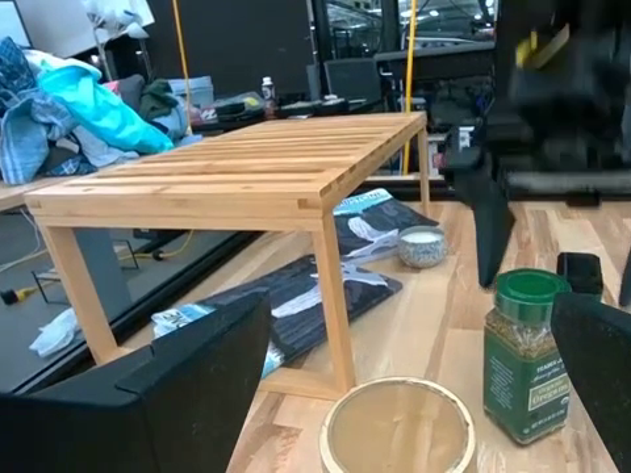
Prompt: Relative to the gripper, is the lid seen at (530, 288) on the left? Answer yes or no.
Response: no

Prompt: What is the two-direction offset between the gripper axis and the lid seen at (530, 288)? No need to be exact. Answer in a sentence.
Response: The in-plane displacement from the gripper axis to the lid seen at (530, 288) amounts to 8 centimeters right and 6 centimeters down.

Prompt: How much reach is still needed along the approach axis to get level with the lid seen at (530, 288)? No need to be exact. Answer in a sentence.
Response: The gripper's remaining advance to be level with the lid seen at (530, 288) is 13 centimeters.

